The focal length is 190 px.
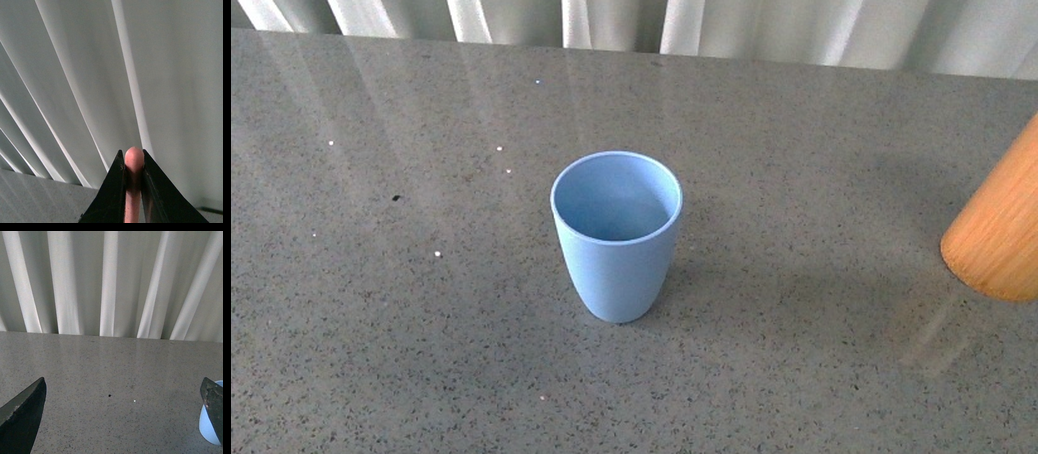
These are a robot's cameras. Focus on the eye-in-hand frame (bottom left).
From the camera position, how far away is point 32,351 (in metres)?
0.567

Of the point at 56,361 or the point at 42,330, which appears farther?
the point at 42,330

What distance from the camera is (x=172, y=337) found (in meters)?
0.676

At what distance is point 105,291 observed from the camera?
575 millimetres

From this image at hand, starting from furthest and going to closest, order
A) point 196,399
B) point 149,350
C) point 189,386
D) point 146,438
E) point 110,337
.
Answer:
point 110,337, point 149,350, point 189,386, point 196,399, point 146,438

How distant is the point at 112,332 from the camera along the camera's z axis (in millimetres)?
661

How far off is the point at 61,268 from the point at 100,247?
12.8 cm

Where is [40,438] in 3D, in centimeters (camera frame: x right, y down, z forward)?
(-13.2, 18.0, 33.6)

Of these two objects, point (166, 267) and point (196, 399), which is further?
point (166, 267)

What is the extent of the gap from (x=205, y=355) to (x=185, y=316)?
0.460 ft

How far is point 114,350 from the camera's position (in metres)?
0.598

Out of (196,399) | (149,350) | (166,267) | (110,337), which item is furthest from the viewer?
(110,337)

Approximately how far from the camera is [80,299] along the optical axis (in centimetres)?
60.6

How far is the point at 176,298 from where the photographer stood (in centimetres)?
62.0

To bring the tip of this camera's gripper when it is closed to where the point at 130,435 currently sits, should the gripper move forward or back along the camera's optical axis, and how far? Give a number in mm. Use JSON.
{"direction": "forward", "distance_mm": 251}

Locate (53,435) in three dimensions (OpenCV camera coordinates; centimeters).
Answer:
(-11.0, 17.7, 34.2)

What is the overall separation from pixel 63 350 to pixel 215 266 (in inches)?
20.02

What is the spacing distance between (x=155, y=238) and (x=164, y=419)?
47.0 centimetres

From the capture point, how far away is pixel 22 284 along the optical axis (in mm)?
565

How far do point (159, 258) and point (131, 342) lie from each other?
272 millimetres

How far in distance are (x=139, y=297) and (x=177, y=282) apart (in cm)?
12.5

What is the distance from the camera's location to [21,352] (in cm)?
55.9

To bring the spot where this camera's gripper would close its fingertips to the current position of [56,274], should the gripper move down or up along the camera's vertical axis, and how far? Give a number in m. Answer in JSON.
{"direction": "up", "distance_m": 0.227}

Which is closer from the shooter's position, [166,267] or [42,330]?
[166,267]

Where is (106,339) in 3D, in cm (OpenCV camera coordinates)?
(-1.7, -0.9, 65.0)

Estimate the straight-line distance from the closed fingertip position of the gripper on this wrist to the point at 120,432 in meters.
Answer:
0.298

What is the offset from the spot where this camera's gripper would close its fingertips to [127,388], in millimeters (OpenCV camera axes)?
(33, 91, 355)
